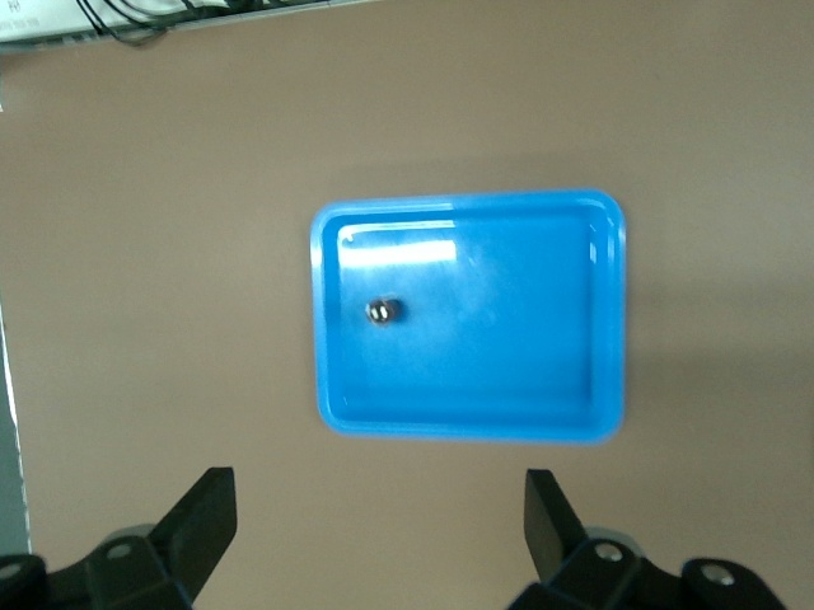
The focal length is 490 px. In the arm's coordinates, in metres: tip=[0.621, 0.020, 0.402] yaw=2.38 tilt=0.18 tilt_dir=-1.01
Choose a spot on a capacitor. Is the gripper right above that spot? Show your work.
Capacitor: pixel (384, 311)
Spot straight below the gripper: (465, 348)
Gap right in the picture ~ -0.083 m
Gap up in the picture ~ 0.045 m
Picture right, in the arm's axes = (cos(yaw), sin(yaw)) = (cos(2.38), sin(2.38)) = (-0.724, 0.690)
Picture up, in the arm's axes = (-sin(yaw), cos(yaw)) = (-0.690, -0.724)
Move = gap right * picture right + gap up * picture up = -0.083 * (-0.724, 0.690) + 0.045 * (-0.690, -0.724) = (0.029, -0.090) m
Target = tip + move = (0.621, 0.020) + (0.029, -0.090) = (0.650, -0.070) m
Distance to move = sqrt(0.029**2 + (-0.090)**2) = 0.095 m
Lined up (within 0.02 m)? 0.095 >= 0.02, so no
